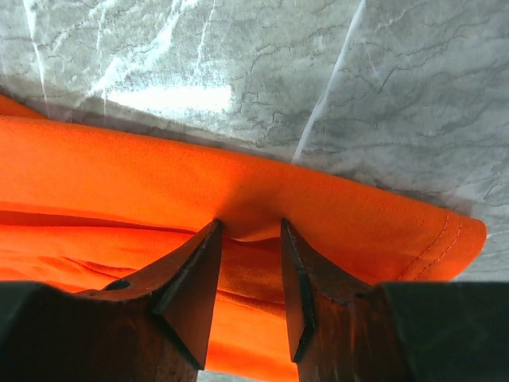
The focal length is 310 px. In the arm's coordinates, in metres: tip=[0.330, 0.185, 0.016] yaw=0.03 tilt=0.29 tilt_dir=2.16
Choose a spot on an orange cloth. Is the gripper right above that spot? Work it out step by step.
Orange cloth: pixel (98, 202)
Where the gripper would land: (249, 228)
Error right in the picture ≈ -0.072 m
Error up in the picture ≈ 0.012 m
Picture right, in the arm's axes = (cos(yaw), sin(yaw)) = (cos(0.03), sin(0.03)) = (1.000, 0.030)
Picture up, in the arm's axes = (-sin(yaw), cos(yaw)) = (-0.030, 1.000)
Move = error right * picture right + error up * picture up = -0.072 * (1.000, 0.030) + 0.012 * (-0.030, 1.000) = (-0.072, 0.010) m
Target = tip + move = (0.330, 0.185) + (-0.072, 0.010) = (0.258, 0.195) m
Distance to move = sqrt((-0.072)^2 + 0.010^2) = 0.073 m
Lined up (within 0.02 m)? 0.073 >= 0.02, so no
